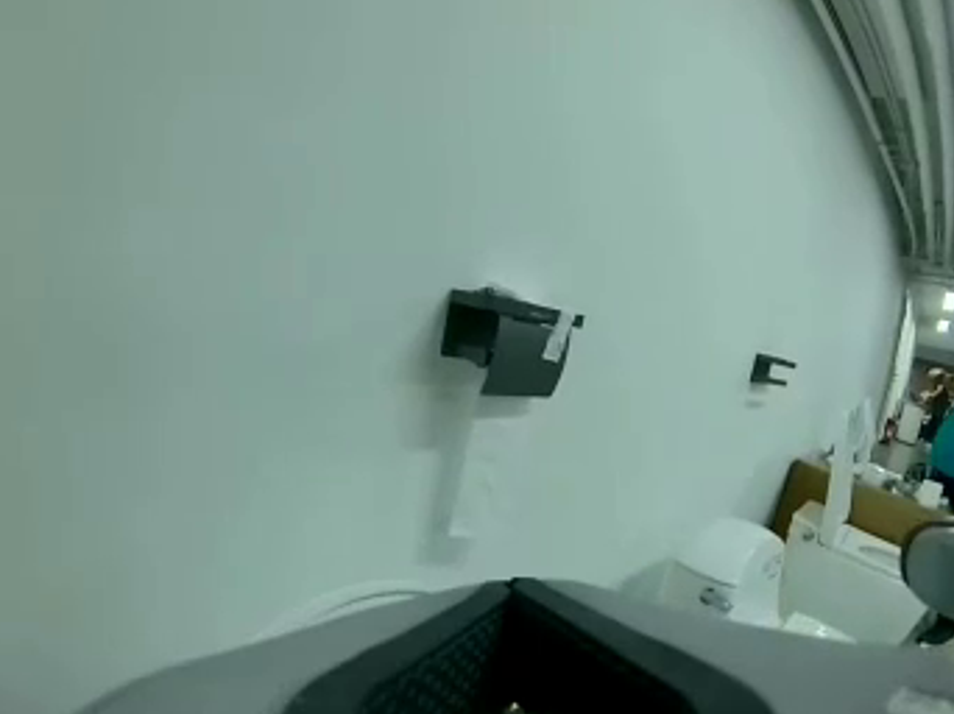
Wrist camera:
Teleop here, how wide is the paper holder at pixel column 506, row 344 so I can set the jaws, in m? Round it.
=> Approx. 0.18 m
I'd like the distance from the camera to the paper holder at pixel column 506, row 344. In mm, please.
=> Approx. 555 mm
